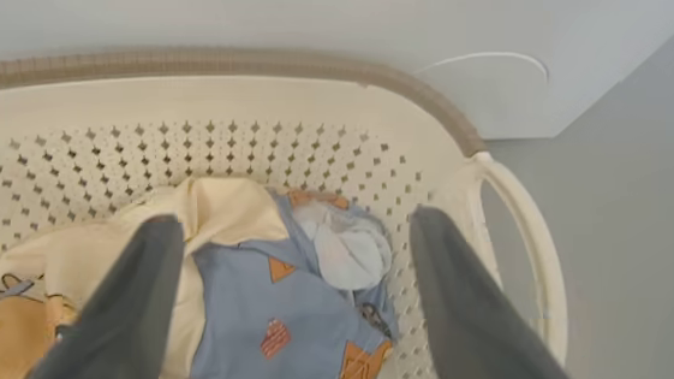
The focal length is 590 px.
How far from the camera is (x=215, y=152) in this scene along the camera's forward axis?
34.0 cm

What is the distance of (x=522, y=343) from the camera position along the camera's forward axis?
7.3 cm

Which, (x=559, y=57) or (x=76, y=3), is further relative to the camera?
(x=559, y=57)

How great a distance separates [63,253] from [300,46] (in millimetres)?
177

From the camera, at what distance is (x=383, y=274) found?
14.95 inches

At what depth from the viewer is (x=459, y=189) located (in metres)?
0.300

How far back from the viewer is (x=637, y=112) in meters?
0.485

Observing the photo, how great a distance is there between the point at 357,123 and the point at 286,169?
0.064 m

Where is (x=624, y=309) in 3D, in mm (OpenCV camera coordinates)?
(196, 82, 421)

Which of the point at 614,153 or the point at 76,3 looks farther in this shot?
the point at 614,153

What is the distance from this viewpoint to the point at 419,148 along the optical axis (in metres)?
0.315

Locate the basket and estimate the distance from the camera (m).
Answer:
(143, 64), 0.278 m

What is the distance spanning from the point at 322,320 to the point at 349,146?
0.102 m

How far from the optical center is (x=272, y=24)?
0.271m

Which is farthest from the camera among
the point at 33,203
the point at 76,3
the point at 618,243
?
the point at 618,243

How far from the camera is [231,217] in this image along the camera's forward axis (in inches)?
13.45

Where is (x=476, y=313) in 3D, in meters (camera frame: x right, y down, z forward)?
(0.017, 0.015, 0.076)

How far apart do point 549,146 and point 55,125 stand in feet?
1.141
